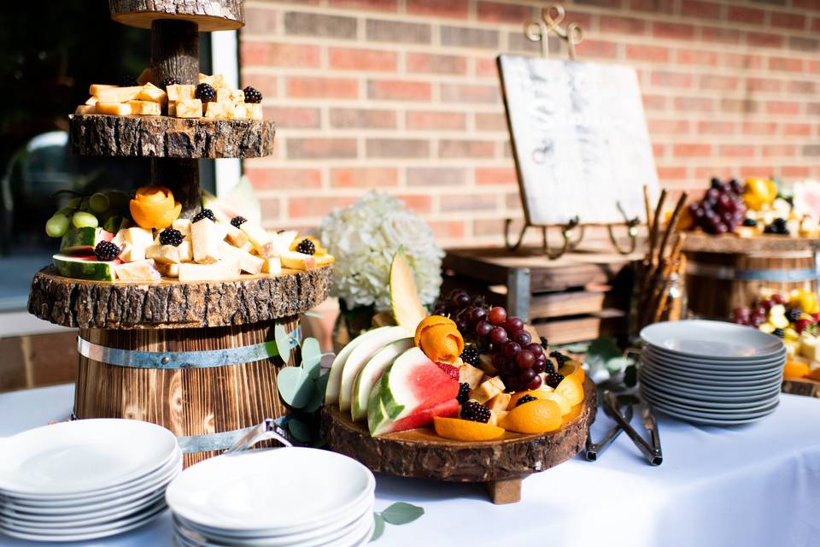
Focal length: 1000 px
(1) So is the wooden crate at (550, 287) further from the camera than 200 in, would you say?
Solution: no
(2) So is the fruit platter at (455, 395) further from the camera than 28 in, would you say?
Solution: yes
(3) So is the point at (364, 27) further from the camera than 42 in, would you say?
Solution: yes
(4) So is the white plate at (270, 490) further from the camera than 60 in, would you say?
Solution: no
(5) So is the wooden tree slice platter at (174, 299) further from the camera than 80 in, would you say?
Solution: no
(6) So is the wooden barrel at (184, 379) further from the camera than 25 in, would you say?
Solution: yes
